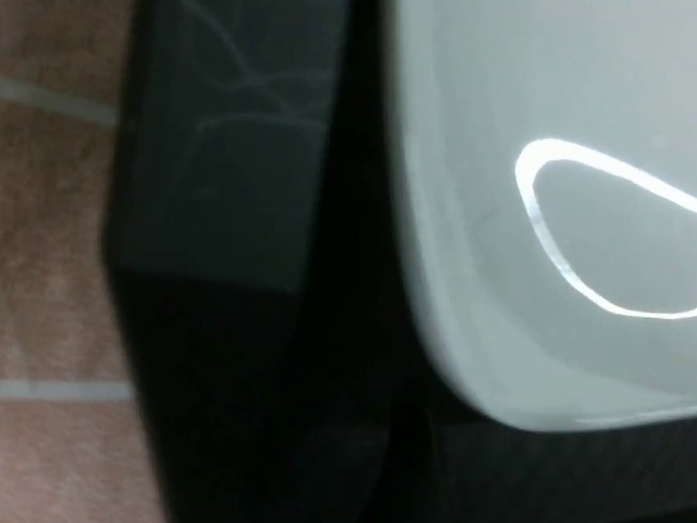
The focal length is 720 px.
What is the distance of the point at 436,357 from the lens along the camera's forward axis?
132 millimetres

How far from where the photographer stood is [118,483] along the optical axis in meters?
0.099

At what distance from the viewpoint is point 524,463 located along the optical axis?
0.162m

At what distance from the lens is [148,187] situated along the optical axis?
0.227 feet

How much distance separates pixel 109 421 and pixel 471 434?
7.8 cm

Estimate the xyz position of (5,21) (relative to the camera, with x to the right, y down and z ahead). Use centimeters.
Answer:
(-3.9, -2.7, 8.2)

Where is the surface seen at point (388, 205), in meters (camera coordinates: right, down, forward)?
(0.007, -0.009, 0.119)

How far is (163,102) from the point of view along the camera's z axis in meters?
0.068

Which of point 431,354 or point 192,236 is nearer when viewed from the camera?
point 192,236

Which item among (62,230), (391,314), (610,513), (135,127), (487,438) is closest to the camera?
(135,127)

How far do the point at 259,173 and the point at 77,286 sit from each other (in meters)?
0.033

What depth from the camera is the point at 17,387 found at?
0.291 ft

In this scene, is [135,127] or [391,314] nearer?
[135,127]

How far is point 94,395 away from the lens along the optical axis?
0.095 metres

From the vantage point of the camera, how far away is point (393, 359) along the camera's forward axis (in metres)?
0.126

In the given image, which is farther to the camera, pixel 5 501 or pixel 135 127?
pixel 5 501

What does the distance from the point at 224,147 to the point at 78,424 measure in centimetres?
4.6

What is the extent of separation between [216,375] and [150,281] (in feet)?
0.051

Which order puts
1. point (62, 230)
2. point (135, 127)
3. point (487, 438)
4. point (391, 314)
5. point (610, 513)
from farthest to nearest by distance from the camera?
1. point (610, 513)
2. point (487, 438)
3. point (391, 314)
4. point (62, 230)
5. point (135, 127)

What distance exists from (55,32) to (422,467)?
72 mm

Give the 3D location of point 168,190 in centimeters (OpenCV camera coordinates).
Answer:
(-1.8, -0.7, 7.0)

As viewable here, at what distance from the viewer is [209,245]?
0.242ft

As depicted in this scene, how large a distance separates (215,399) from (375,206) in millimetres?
47
